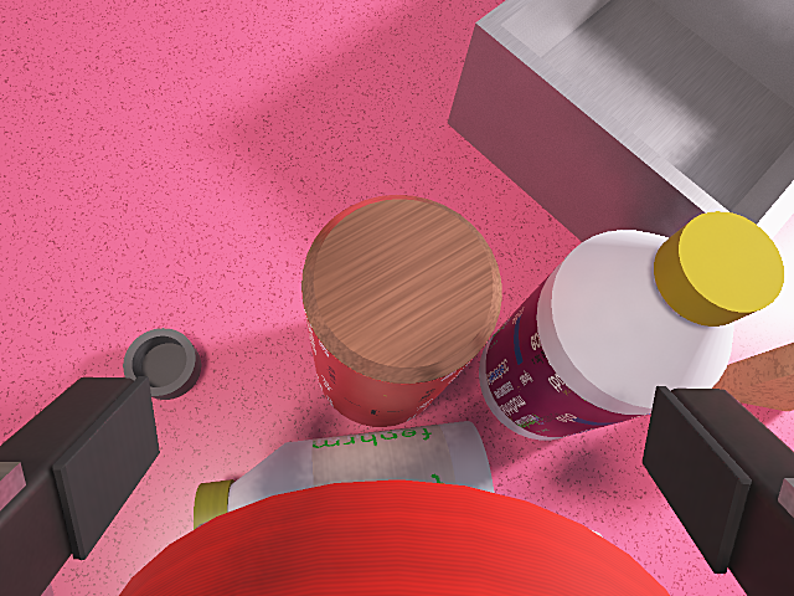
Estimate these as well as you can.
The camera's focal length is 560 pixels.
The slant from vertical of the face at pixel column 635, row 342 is 33 deg.
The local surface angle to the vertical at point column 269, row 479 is 47 deg.
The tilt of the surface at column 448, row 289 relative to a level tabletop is 0 deg.
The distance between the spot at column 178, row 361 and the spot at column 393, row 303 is 15.4 cm.
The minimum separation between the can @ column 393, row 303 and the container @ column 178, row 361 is 5.7 cm.
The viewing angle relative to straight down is 20 deg.
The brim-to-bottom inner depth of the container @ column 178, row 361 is 1.2 cm.
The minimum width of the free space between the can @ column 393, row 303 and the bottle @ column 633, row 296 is 2.0 cm.
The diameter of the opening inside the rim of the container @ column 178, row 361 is 2.5 cm.
